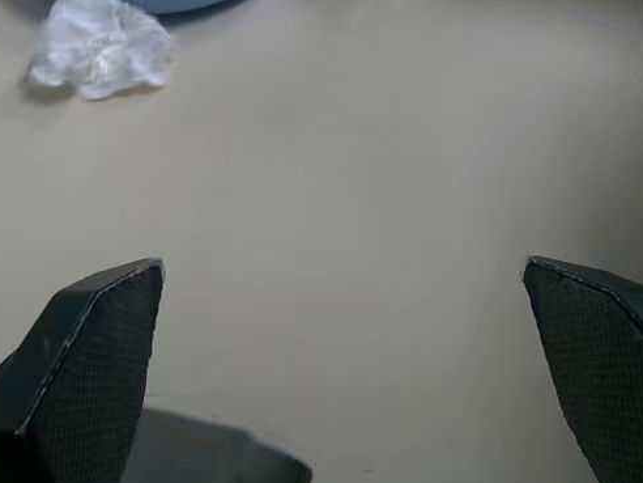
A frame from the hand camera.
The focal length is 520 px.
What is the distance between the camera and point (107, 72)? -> ~25.4 cm
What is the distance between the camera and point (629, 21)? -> ~33.0 cm
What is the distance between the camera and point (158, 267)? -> ~9.8 cm
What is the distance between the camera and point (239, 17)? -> ~30.6 cm
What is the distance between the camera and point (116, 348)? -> ~7.6 cm
